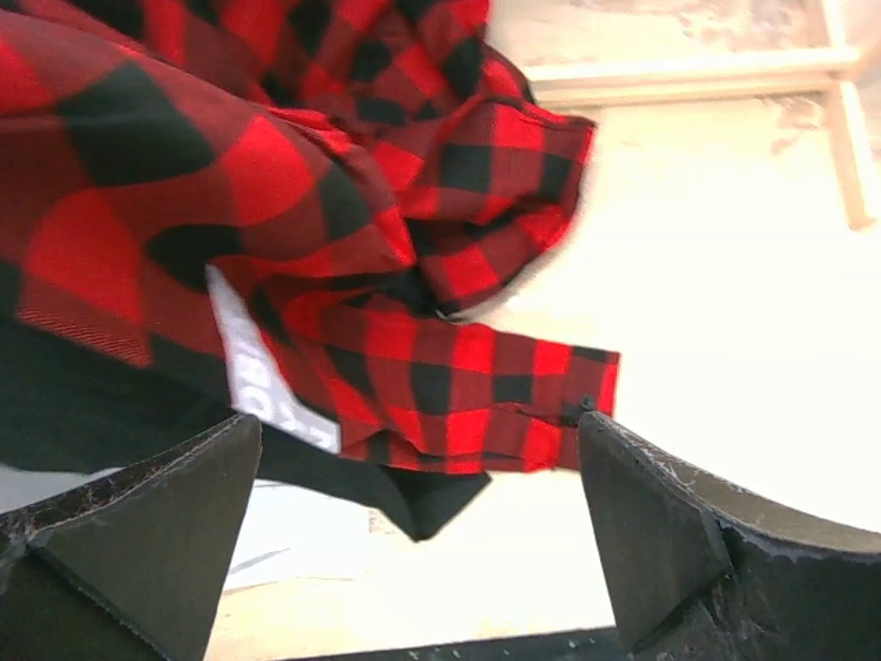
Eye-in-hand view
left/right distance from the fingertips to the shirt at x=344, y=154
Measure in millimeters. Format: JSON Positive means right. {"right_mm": -38}
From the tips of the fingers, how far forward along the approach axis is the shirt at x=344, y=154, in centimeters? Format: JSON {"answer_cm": 14.6}
